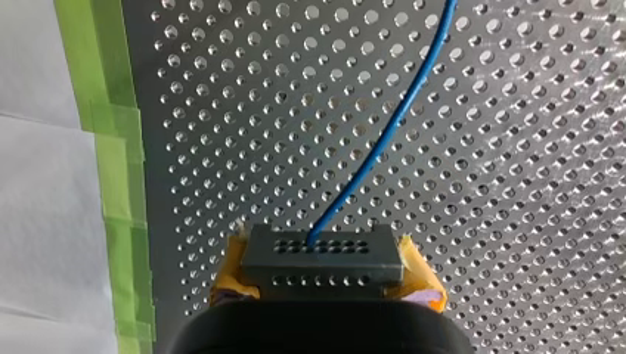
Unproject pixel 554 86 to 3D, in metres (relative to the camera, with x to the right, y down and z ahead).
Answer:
(0.164, -0.071, 0.306)

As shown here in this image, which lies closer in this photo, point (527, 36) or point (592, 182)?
point (527, 36)

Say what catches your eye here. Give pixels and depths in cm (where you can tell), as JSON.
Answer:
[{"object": "blue cable", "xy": [384, 133]}, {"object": "grey connector", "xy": [322, 258]}, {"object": "green tape", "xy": [111, 148], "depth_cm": 36.7}]

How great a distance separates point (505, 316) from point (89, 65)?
40.7 centimetres

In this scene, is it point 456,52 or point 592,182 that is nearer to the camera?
point 456,52

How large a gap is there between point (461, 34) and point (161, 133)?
23.5 centimetres

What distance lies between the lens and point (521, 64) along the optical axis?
302mm

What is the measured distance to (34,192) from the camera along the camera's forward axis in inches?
15.92

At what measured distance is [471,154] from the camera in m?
0.335

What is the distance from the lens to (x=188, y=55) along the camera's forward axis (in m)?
0.323

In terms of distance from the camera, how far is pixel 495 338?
0.419 m

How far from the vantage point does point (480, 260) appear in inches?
14.94

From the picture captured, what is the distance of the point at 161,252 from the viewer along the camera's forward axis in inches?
16.29

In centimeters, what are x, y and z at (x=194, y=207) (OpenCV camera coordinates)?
(-10.5, 1.5, 38.5)

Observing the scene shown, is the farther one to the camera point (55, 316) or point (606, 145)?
point (55, 316)

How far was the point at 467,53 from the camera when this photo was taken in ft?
0.990

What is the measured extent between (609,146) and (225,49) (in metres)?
0.285

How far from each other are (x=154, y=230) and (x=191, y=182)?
66mm
